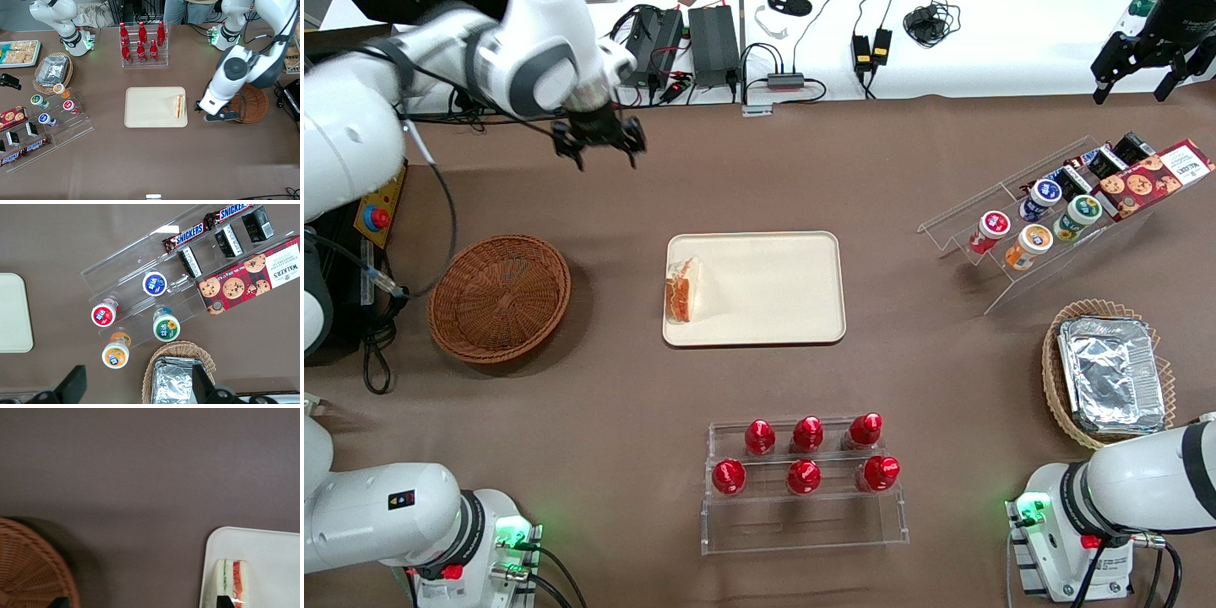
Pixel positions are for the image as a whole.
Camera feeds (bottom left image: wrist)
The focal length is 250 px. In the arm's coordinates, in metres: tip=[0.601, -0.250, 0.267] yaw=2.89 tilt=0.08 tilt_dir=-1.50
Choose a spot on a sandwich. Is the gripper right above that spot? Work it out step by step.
Sandwich: at (229, 584)
Spot straight below the gripper: (172, 533)
Gap right in the picture ≈ 0.093 m
Gap up in the picture ≈ -0.081 m
Picture right, in the arm's axes = (cos(yaw), sin(yaw)) = (cos(2.89), sin(2.89)) = (-0.969, 0.249)
Picture up, in the arm's axes = (-sin(yaw), cos(yaw)) = (-0.249, -0.969)
Move = gap right × picture right + gap up × picture up = 0.093 × (-0.969, 0.249) + (-0.081) × (-0.249, -0.969) = (-0.070, 0.102) m
Goal = tip + move = (0.601, -0.250) + (-0.070, 0.102) = (0.531, -0.148) m
Length of the move = √((-0.070)² + 0.102²) = 0.124 m
Lined up (within 0.02 m)? 0.124 ≥ 0.02, so no
